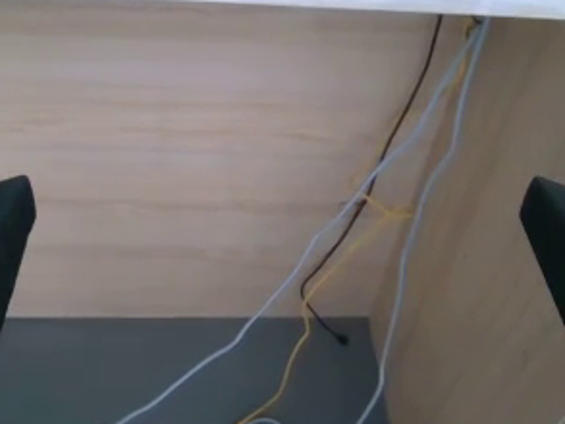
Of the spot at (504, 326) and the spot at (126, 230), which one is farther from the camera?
The spot at (126, 230) is the farther one.

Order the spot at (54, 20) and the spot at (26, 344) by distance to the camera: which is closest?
It's the spot at (54, 20).

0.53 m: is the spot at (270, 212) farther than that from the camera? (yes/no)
Yes

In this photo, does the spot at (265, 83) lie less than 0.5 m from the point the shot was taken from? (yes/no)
No

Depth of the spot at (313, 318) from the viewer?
Depth: 1.328 m.

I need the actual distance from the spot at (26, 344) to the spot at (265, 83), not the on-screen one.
Estimated: 0.722 m.

